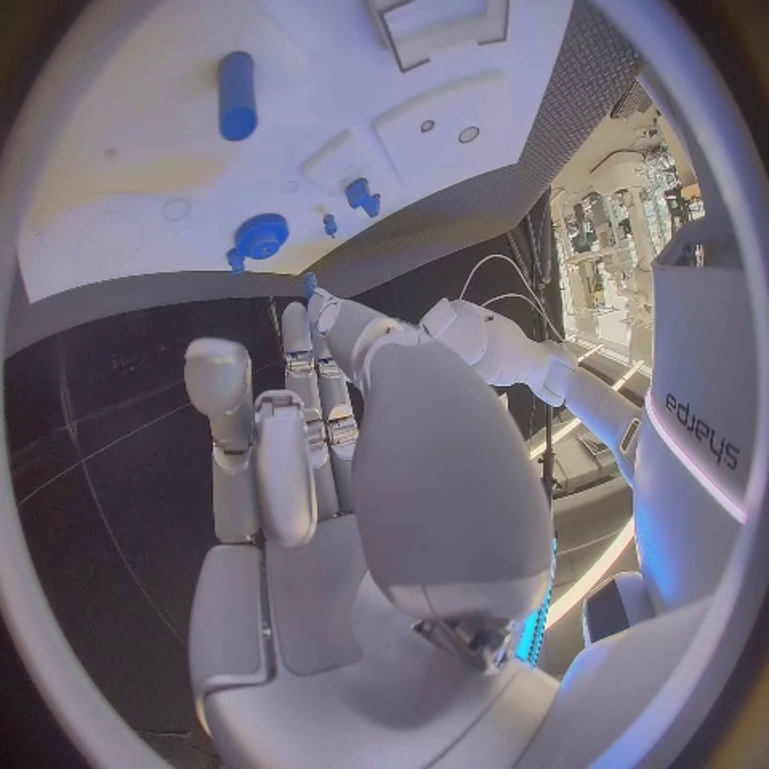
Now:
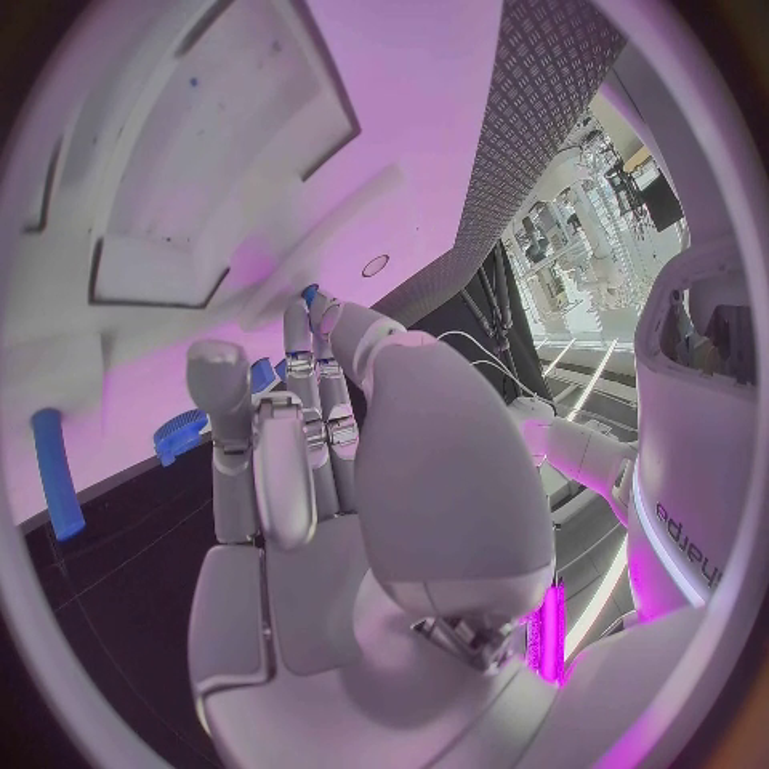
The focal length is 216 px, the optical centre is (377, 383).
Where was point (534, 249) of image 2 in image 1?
[581, 239]
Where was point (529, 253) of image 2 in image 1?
[575, 242]
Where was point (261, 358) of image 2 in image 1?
[362, 178]
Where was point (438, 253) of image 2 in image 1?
[503, 163]
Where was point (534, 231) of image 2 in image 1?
[584, 222]
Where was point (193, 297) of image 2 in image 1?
[400, 61]
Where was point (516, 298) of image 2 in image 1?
[555, 274]
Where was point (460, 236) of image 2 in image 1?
[522, 155]
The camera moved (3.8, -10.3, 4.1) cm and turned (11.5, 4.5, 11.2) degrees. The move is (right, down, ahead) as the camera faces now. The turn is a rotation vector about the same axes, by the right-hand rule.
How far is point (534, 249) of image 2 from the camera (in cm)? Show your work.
Same point in image 1: (581, 239)
Lens distortion: too large to triangulate
Depth by eye ≈ 253.3 cm
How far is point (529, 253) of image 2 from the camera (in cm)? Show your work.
Same point in image 1: (575, 242)
Lens distortion: too large to triangulate
Depth by eye ≈ 263.9 cm
